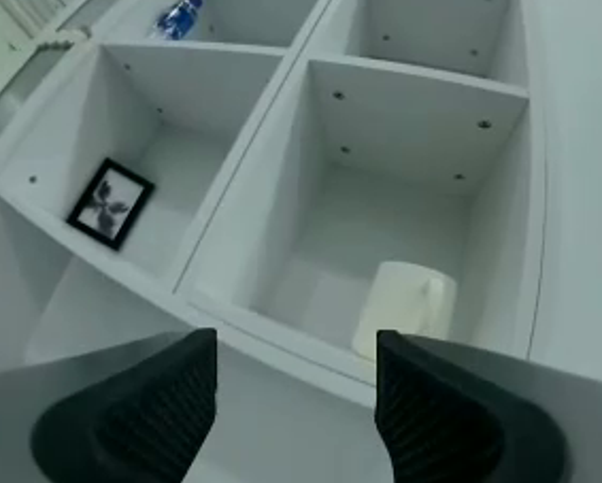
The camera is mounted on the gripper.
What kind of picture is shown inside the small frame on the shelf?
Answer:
It shows a dark, flower-like shape on a pale background.
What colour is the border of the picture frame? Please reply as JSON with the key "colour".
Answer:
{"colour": "black"}
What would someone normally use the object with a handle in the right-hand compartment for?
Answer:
It is normally used for holding drinks such as coffee or tea.
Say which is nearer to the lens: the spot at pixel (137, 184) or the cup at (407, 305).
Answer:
The cup at (407, 305)
